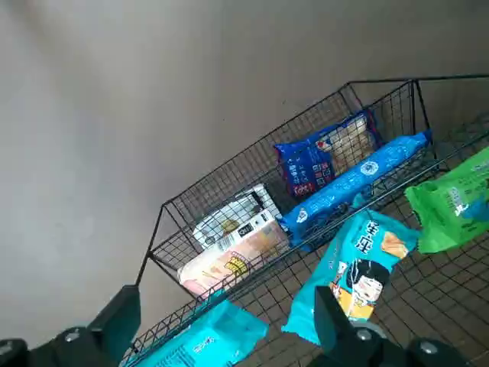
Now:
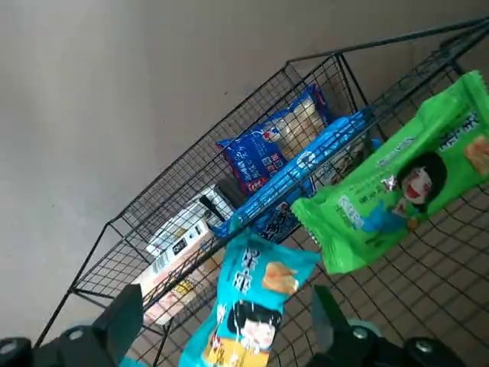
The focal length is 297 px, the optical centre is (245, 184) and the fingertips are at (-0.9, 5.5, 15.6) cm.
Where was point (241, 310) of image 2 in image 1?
[359, 267]
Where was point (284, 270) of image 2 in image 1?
[397, 239]
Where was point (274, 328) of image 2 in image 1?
[382, 286]
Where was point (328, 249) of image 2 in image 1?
[425, 231]
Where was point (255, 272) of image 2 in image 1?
[375, 238]
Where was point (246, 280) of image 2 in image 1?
[369, 242]
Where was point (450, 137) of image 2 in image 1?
out of view
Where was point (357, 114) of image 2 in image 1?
[418, 135]
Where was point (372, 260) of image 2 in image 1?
[463, 242]
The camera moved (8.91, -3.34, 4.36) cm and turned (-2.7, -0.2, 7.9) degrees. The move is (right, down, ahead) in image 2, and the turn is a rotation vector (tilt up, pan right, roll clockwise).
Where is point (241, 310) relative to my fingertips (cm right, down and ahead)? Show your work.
In image 1: (359, 267)
Lens distortion: small
Corrected for the turn = (359, 267) rotated by (2.7, 0.2, -7.9) degrees = (368, 236)
Disparity in x = 368 - 241 = 127 px
Pixels from centre = 368 - 245 = 123 px
Depth = (focal length · move right - pixels from centre · move ahead) / disparity = (297 · 8.91 - 123 · 4.36) / 127 = (2646.27 - 536.28) / 127 = 2109.99 / 127 = 16.6 cm
Right of the camera = (x - centre x) · depth / focal length = (241 - 245) · 16.6 / 297 = -0.2 cm
Down from the camera = (y - centre y) · depth / focal length = (310 - 184) · 16.6 / 297 = 7.0 cm
From the fingertips = (right, down, depth) - fingertips = (-0.2, 7.0, 16.6) - (-0.9, 5.5, 15.6) = (0.7, 1.5, 1.0) cm
Would closing now pinch that exact spot? maybe
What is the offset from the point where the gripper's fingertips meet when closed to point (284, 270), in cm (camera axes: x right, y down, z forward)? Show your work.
In image 1: (397, 239)
Lens distortion: small
Corrected for the turn = (397, 239) rotated by (2.7, 0.2, -7.9) degrees = (403, 203)
Disparity in x = 403 - 284 = 119 px
Pixels from centre = 403 - 245 = 158 px
Depth = (focal length · move right - pixels from centre · move ahead) / disparity = (297 · 8.91 - 158 · 4.36) / 119 = (2646.27 - 688.88) / 119 = 1957.39 / 119 = 16.4 cm
Right of the camera = (x - centre x) · depth / focal length = (284 - 245) · 16.4 / 297 = 2.2 cm
Down from the camera = (y - centre y) · depth / focal length = (270 - 184) · 16.4 / 297 = 4.7 cm
From the fingertips = (right, down, depth) - fingertips = (2.2, 4.7, 16.4) - (-0.9, 5.5, 15.6) = (3.1, -0.8, 0.8) cm
Would closing now pinch that exact spot? maybe
